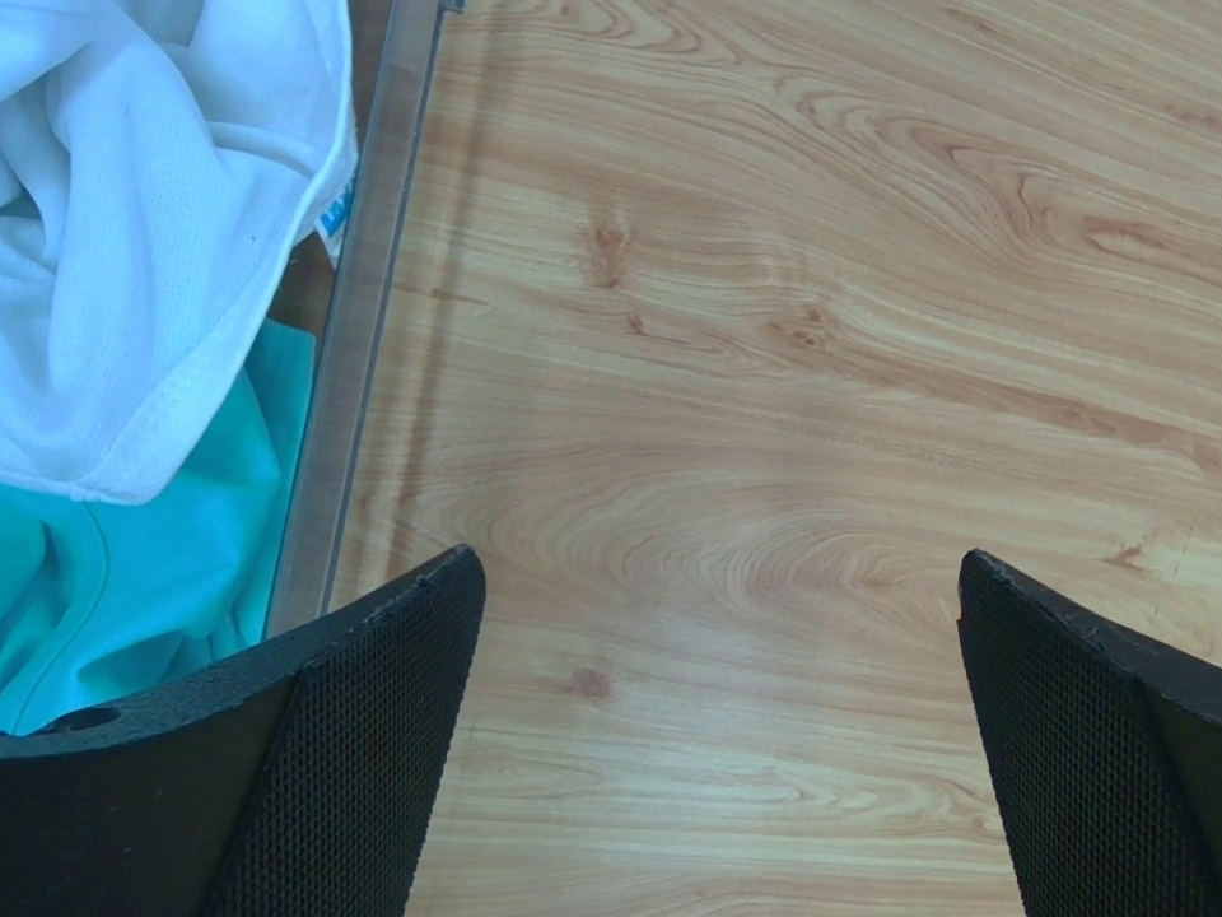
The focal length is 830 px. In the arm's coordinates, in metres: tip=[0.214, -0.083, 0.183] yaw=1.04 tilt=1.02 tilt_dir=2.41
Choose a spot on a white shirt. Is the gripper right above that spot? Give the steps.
White shirt: at (88, 210)
Spot straight below the gripper: (579, 563)
Offset right in the picture ~ -0.128 m
Offset up in the picture ~ 0.080 m
Picture right, in the arm's axes = (cos(yaw), sin(yaw)) = (cos(1.04), sin(1.04)) = (0.506, 0.862)
Picture up, in the arm's axes = (-sin(yaw), cos(yaw)) = (-0.862, 0.506)
Move = offset right * picture right + offset up * picture up = -0.128 * (0.506, 0.862) + 0.080 * (-0.862, 0.506) = (-0.134, -0.070) m
Target = tip + move = (0.214, -0.083) + (-0.134, -0.070) = (0.080, -0.153) m
Length of the move = sqrt((-0.134)**2 + (-0.070)**2) = 0.151 m
Lined up (within 0.02 m)? 0.151 >= 0.02, so no
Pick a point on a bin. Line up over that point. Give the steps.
Bin: at (353, 340)
Spot straight below the gripper: (579, 563)
Offset right in the picture ~ -0.073 m
Offset up in the picture ~ 0.058 m
Picture right, in the arm's axes = (cos(yaw), sin(yaw)) = (cos(1.04), sin(1.04)) = (0.506, 0.862)
Picture up, in the arm's axes = (-sin(yaw), cos(yaw)) = (-0.862, 0.506)
Move = offset right * picture right + offset up * picture up = -0.073 * (0.506, 0.862) + 0.058 * (-0.862, 0.506) = (-0.087, -0.034) m
Target = tip + move = (0.214, -0.083) + (-0.087, -0.034) = (0.127, -0.117) m
Length of the move = sqrt((-0.087)**2 + (-0.034)**2) = 0.093 m
Lined up already (within 0.02 m)? 0.093 >= 0.02, so no
